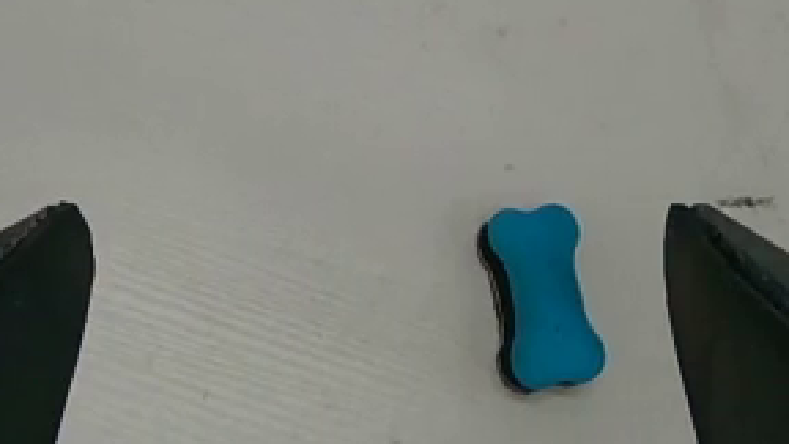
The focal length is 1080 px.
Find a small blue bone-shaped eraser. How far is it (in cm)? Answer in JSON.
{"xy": [552, 346], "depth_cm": 41.7}
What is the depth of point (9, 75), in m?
0.433
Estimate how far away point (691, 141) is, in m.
0.482
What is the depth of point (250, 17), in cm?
46.2
